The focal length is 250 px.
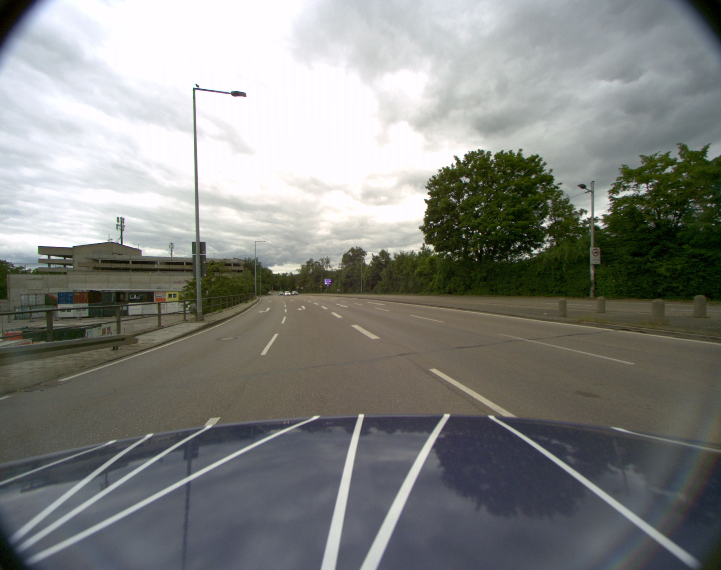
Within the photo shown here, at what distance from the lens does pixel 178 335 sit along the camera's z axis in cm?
972

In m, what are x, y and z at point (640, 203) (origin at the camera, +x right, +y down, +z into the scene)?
(17.86, -5.41, 16.25)

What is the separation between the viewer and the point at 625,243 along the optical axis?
17832 mm

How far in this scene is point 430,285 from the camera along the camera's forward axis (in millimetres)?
36692

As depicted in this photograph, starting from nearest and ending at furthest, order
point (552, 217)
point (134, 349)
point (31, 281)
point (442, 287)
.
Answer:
point (134, 349) → point (552, 217) → point (442, 287) → point (31, 281)

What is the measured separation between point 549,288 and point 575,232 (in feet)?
19.4

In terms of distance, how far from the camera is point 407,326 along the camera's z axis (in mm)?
10147

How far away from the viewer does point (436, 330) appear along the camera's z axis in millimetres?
9073

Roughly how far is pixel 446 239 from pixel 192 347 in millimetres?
28697

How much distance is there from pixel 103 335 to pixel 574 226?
4823 cm

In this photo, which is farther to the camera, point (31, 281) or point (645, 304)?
point (31, 281)

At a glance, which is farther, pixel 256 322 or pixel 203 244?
pixel 256 322

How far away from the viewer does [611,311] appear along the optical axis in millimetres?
12818

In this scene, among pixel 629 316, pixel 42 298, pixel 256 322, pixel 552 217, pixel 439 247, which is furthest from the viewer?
pixel 42 298

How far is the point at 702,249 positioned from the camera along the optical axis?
1478 cm

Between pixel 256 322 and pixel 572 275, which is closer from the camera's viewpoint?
pixel 256 322

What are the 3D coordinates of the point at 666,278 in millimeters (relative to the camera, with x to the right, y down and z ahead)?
(18125, -577, 15055)

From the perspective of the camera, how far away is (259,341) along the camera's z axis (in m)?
8.43

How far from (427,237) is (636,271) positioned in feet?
58.2

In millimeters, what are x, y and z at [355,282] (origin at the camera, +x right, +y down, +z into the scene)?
(-1747, -1405, 67186)

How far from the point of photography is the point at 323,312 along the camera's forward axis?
1775cm

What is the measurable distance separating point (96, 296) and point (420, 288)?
2935 inches

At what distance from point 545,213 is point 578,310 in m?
12.1
